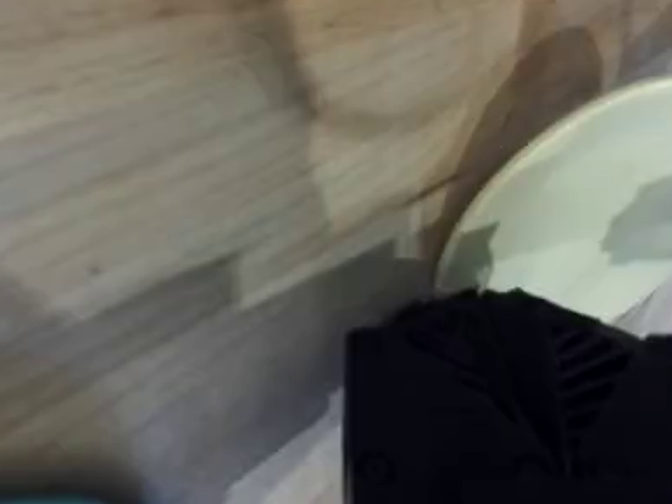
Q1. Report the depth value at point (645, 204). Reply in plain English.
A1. Point (645, 204) is at a depth of 7.9 inches.

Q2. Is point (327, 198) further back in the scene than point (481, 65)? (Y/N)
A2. N

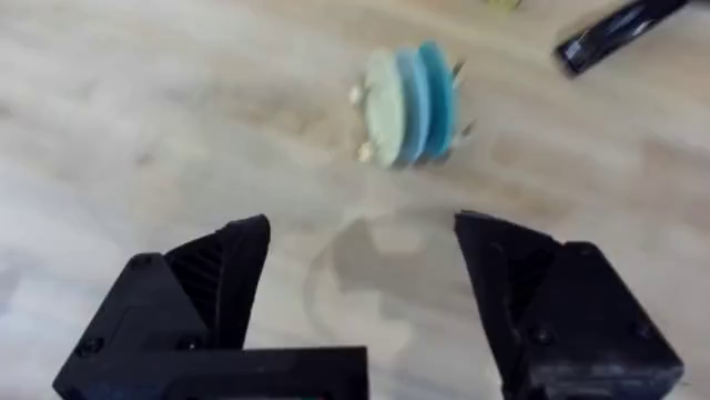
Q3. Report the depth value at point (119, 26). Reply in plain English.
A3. Point (119, 26) is at a depth of 18.7 inches.

